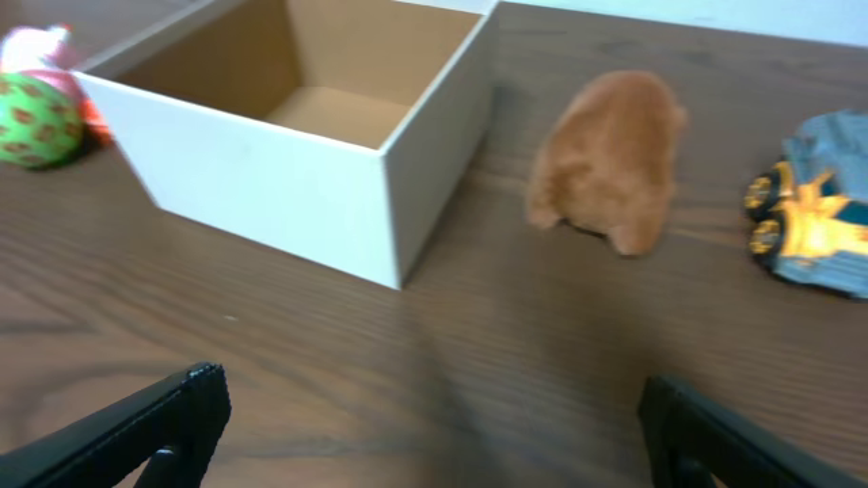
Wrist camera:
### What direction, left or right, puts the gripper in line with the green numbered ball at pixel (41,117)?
left

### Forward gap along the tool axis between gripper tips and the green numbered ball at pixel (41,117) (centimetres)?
24.5

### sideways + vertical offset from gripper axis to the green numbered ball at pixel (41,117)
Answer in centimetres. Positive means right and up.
[-27.8, 2.3]

